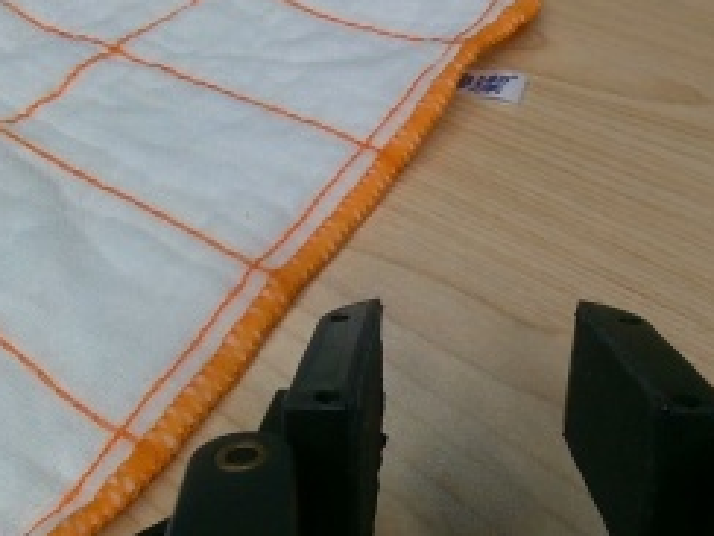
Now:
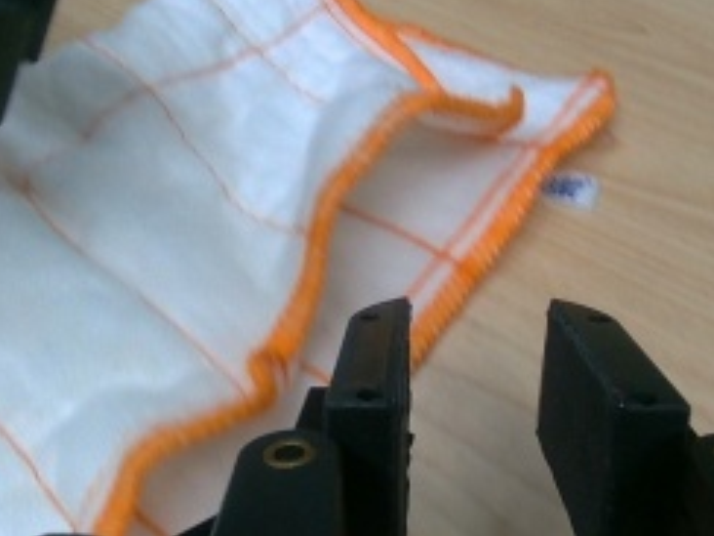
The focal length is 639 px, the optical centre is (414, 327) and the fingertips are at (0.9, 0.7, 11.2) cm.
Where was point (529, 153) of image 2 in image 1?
[451, 47]
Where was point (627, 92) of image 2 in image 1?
out of view
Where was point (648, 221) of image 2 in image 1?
[574, 110]
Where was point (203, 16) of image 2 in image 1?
out of view
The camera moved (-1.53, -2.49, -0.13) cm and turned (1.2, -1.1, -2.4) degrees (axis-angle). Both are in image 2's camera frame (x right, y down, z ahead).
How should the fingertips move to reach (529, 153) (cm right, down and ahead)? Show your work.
Match in image 1: (451, 47)
Lens distortion: small
With the camera's turn undone = (451, 47) rotated by (-1.2, 1.1, 2.4) degrees = (474, 64)
Shift in y = 64 - 153 = -89 px
Pixels from centre = 64 - 327 = -263 px
Depth = (focal length * move down - pixels from centre * move ahead) / shift = (639 * (-2.49) - (-263) * (-0.13)) / (-89) = (-1591.11 - 34.19) / (-89) = -1625.3 / (-89) = 18.3 cm
Right of the camera = (x - centre x) * depth / focal length = (529 - 414) * 18.3 / 639 = 3.3 cm
Down from the camera = (y - centre y) * depth / focal length = (153 - 327) * 18.3 / 639 = -5.0 cm
From the fingertips = (right, down, depth) - fingertips = (3.3, -5.0, 18.3) - (0.9, 0.7, 11.2) = (2.4, -5.7, 7.1) cm
Would the fingertips close on that exact spot? no
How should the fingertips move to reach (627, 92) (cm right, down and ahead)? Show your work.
Match in image 1: out of view, so can't triangulate
Depth: about 21.0 cm
Right of the camera = (x - centre x) * depth / focal length = (627 - 414) * 21.0 / 639 = 7.0 cm
Down from the camera = (y - centre y) * depth / focal length = (92 - 327) * 21.0 / 639 = -7.7 cm
From the fingertips = (right, down, depth) - fingertips = (7.0, -7.7, 21.0) - (0.9, 0.7, 11.2) = (6.1, -8.4, 9.8) cm
Would the fingertips close on that exact spot? no
